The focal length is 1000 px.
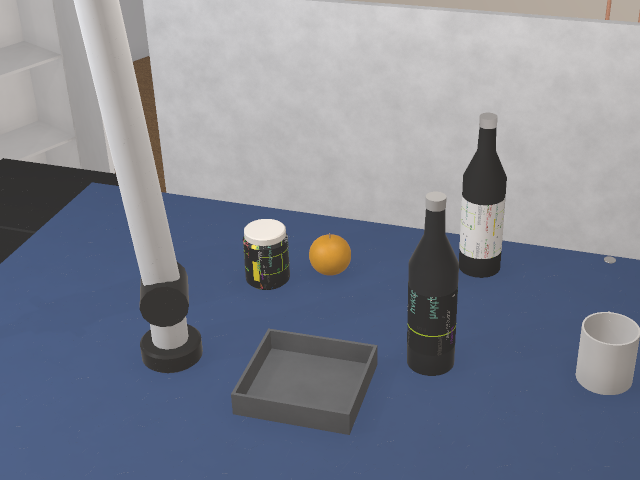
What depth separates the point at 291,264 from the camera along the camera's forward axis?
1871 mm

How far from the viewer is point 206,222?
2016 millimetres

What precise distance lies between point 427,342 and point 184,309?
379 millimetres

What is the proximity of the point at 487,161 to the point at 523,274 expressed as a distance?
239 millimetres

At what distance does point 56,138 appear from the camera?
3295 mm

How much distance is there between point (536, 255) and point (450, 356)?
0.392 m

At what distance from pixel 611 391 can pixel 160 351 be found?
0.703 m

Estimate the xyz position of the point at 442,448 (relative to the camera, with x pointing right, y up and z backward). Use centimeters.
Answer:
(17.6, -29.9, -143.6)

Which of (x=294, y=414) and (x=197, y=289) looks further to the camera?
(x=197, y=289)

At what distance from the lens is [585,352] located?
4.971 feet

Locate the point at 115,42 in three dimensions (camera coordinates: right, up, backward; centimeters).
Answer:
(-27.3, 26.4, -133.9)

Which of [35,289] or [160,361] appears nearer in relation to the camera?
[160,361]

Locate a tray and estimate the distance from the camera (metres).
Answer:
[306,381], 1.570 metres

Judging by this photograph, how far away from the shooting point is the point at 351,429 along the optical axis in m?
1.474

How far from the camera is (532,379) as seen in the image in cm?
156.3

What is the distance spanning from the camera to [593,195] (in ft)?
7.170

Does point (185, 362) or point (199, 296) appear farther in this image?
point (199, 296)

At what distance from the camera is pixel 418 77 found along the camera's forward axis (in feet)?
7.152

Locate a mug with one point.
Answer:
[606,359]
